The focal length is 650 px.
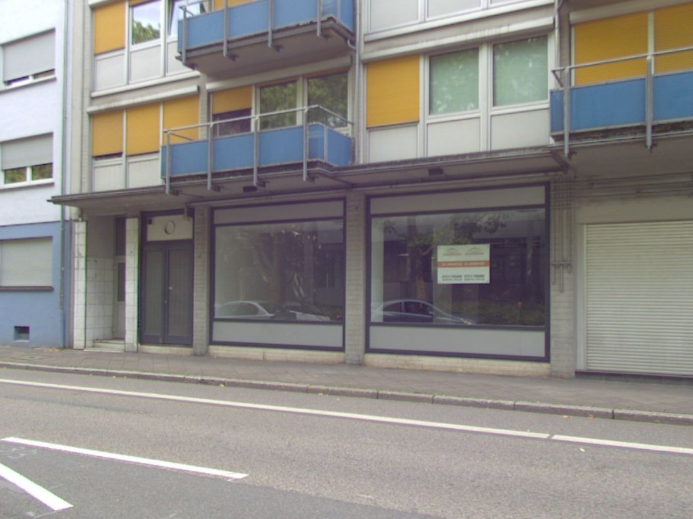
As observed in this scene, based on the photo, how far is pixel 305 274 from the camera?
1861cm

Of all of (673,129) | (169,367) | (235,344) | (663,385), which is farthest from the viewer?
(235,344)

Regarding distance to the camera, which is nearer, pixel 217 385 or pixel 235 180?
pixel 217 385

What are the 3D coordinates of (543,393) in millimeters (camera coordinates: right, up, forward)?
(2979, -1986, 9908)

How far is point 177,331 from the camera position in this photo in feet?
50.1

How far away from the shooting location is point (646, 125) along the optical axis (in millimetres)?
9485

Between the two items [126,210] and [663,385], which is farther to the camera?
[126,210]

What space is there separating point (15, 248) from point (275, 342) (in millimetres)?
9232

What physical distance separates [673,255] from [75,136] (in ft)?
46.9

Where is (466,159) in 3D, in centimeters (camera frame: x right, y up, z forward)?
(202, 163, 1110)

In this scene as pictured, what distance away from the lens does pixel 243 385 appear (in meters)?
11.4

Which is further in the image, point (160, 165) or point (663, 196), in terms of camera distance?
point (160, 165)

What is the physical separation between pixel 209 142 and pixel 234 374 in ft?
14.9

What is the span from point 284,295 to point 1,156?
9.18 metres

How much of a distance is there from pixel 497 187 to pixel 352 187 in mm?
2872

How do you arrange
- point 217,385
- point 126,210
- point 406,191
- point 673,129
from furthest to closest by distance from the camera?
point 126,210 → point 406,191 → point 217,385 → point 673,129

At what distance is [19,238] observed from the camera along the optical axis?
18.1 meters

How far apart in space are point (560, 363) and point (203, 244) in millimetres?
8174

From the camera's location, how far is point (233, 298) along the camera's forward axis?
15620mm

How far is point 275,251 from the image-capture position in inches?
680

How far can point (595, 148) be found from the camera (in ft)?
32.4

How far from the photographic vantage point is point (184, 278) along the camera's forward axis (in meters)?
15.2

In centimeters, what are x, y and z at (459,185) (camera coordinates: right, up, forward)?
(210, 132, 1217)
